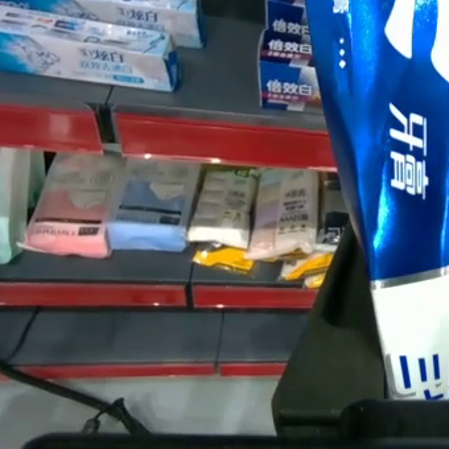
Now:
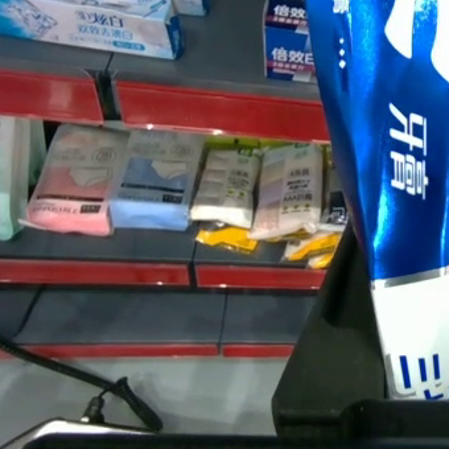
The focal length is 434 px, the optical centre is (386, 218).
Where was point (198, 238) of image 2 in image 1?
[195, 259]
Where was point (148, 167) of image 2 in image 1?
[146, 189]
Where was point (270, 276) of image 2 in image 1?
[266, 296]
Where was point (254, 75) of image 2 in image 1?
[249, 106]
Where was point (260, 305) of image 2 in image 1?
[257, 323]
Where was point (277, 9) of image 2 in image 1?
[272, 44]
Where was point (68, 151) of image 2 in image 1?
[67, 174]
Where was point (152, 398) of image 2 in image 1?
[148, 418]
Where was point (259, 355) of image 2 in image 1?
[256, 374]
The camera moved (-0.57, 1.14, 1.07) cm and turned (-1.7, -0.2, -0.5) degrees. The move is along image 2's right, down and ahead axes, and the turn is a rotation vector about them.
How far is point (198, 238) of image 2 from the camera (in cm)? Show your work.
In image 1: (195, 259)
Lens distortion: small
Corrected for the turn = (195, 259) rotated by (1.7, 0.2, 0.5) degrees = (197, 244)
Shift in y = 244 - 238 = 6 px, too small to triangulate
Depth ≈ 74.6 cm
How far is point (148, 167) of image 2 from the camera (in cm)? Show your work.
In image 1: (146, 189)
Lens distortion: small
Corrected for the turn = (146, 189) rotated by (1.7, 0.2, 0.5) degrees = (148, 174)
Shift in y = 174 - 167 = 7 px, too small to triangulate
Depth ≈ 73.9 cm
